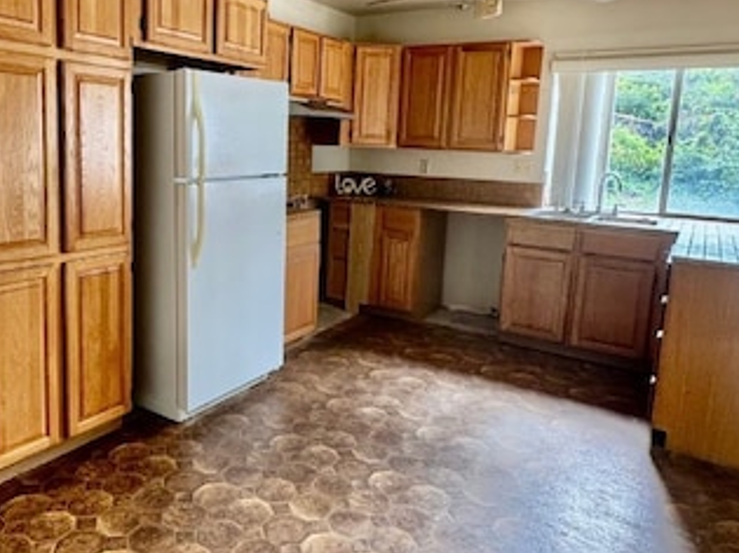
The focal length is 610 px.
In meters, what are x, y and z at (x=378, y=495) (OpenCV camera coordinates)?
(0.01, 0.89, 2.62)

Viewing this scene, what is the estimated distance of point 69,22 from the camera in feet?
7.35

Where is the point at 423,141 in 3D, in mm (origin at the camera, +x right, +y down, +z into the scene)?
(400, -1129, 5017)

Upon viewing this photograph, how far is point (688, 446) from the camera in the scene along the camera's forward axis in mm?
3253

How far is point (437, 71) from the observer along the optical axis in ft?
16.0

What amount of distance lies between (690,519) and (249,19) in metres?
3.15

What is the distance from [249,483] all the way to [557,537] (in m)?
1.20

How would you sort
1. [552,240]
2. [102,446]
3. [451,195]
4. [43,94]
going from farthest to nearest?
[451,195], [552,240], [102,446], [43,94]

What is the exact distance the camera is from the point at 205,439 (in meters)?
2.93

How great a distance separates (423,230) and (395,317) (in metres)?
0.76

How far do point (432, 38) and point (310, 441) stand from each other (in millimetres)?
3634

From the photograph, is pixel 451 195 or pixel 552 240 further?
pixel 451 195

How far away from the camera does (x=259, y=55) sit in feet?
11.2

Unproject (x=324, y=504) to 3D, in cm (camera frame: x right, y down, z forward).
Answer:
(-20, 90, 252)

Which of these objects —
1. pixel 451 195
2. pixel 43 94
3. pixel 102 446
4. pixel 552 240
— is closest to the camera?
pixel 43 94

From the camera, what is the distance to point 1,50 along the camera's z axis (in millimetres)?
2014

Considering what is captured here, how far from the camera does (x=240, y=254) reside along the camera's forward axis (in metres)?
3.22

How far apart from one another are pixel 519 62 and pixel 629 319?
6.65ft

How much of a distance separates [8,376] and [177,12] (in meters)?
1.85

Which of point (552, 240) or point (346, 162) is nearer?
point (552, 240)

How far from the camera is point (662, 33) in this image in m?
4.48

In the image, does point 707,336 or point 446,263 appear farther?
point 446,263

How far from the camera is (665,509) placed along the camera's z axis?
2.76 m
